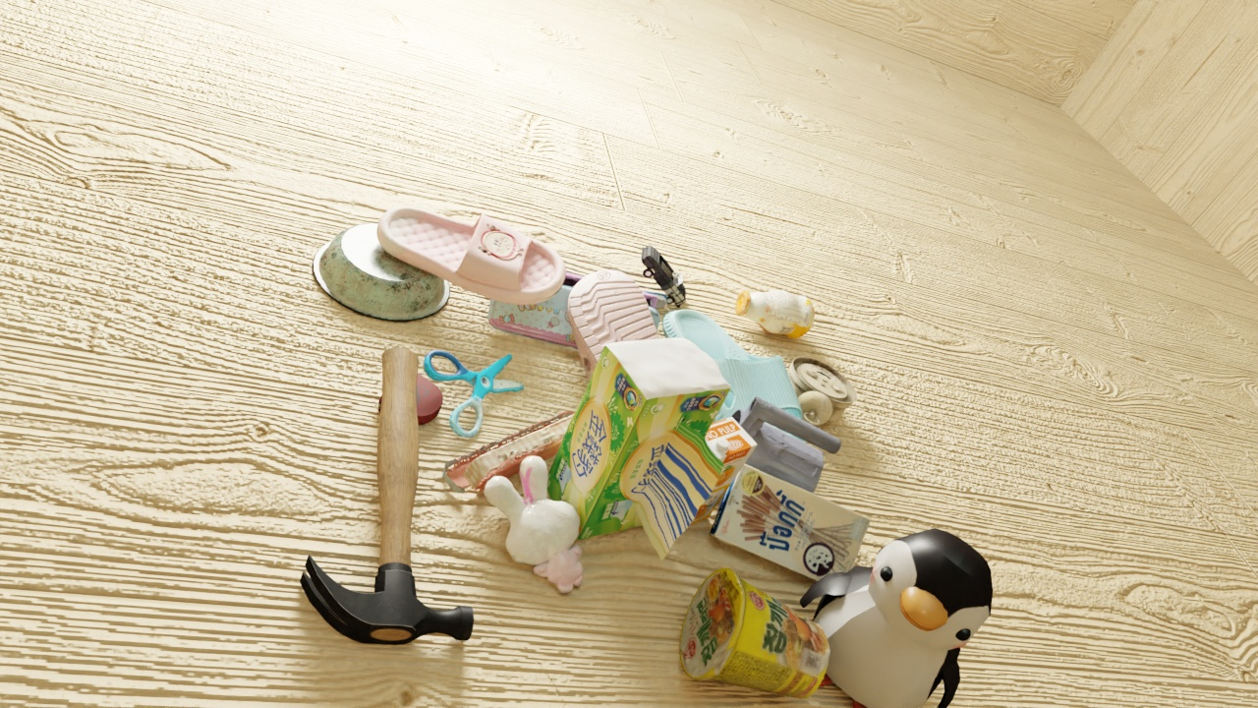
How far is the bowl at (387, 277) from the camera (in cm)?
103.9
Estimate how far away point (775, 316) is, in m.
1.239
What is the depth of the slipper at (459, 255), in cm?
103.3
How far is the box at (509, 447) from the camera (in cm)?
90.1
